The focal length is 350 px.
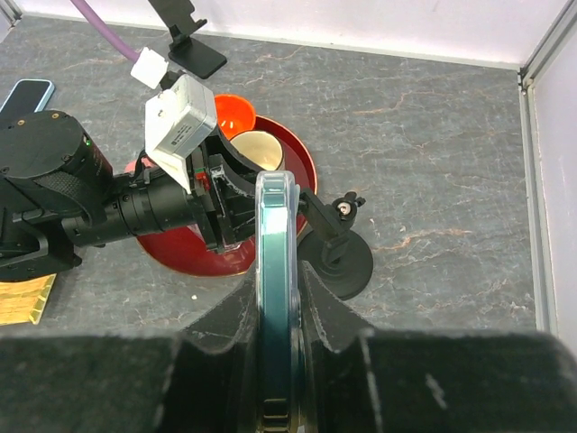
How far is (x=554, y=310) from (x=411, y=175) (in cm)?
27.5

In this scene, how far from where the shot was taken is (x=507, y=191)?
0.554m

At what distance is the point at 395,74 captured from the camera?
682mm

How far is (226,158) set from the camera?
308mm

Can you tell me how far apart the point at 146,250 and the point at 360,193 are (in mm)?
338

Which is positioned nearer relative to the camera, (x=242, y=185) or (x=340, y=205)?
(x=242, y=185)

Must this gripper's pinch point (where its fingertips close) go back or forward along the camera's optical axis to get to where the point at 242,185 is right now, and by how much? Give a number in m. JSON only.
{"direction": "forward", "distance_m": 0.144}

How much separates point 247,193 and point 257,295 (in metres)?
0.200

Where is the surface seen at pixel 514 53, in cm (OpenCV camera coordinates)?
(44.5, -31.9, 68.1)

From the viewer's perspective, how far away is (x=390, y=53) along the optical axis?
709 millimetres

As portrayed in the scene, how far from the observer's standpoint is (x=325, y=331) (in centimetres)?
7.5

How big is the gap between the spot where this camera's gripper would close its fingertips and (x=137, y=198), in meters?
0.183

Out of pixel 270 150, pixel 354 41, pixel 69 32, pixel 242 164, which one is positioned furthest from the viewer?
pixel 69 32

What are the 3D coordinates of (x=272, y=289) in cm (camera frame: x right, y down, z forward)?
(-0.4, 2.0, 9.8)

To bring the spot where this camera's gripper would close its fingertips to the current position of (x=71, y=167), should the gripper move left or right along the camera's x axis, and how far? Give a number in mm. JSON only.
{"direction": "left", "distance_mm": 137}

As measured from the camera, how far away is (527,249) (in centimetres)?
51.0

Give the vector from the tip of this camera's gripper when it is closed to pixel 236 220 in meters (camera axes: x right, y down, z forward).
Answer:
(-0.044, -0.018, 0.175)

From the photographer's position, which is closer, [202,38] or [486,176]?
[486,176]

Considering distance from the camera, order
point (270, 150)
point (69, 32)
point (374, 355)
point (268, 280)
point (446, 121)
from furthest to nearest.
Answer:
point (69, 32), point (446, 121), point (270, 150), point (268, 280), point (374, 355)

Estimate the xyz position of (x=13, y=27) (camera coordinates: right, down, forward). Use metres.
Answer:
(-0.636, -0.442, 0.815)

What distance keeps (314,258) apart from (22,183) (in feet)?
1.177

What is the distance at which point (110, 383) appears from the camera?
31mm

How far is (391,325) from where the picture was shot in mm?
472

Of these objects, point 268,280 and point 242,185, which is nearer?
point 268,280

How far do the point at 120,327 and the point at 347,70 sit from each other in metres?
0.602

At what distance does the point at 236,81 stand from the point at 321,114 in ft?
0.614

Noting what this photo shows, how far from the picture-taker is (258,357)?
0.298ft
